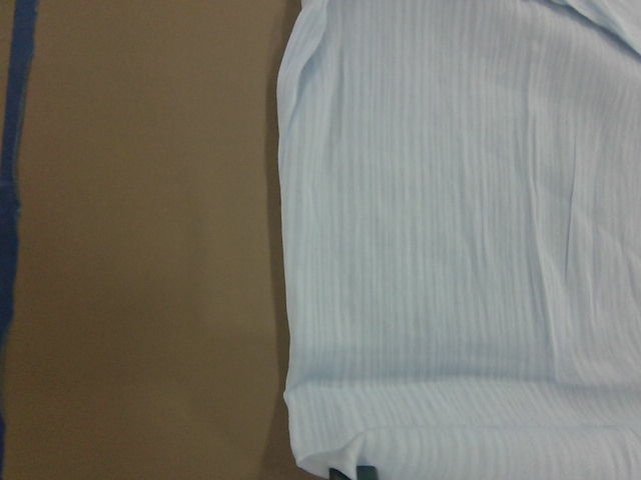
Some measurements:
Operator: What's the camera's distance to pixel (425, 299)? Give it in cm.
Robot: 23.8 cm.
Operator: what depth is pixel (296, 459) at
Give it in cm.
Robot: 20.0 cm.
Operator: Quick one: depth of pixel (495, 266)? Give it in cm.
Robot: 24.8 cm.
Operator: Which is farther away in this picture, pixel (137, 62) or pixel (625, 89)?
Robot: Pixel (625, 89).
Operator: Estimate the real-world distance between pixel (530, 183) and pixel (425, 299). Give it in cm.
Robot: 9.0 cm.
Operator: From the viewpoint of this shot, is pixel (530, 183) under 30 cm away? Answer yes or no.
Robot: Yes.
